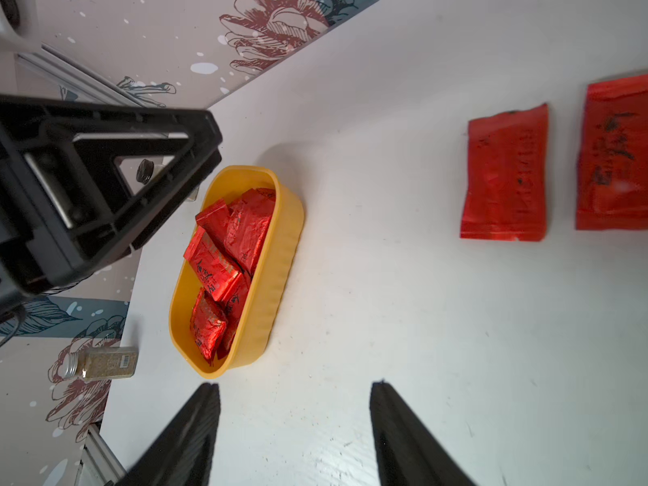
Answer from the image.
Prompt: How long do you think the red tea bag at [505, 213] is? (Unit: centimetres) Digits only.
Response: 10.4

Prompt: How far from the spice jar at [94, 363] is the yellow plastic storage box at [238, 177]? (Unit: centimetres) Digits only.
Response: 43.9

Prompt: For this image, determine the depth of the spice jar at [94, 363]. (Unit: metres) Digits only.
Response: 0.517

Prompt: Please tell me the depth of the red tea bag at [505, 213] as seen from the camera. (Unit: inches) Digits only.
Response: 8.5

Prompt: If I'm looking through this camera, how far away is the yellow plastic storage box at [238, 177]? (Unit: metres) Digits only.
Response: 0.402

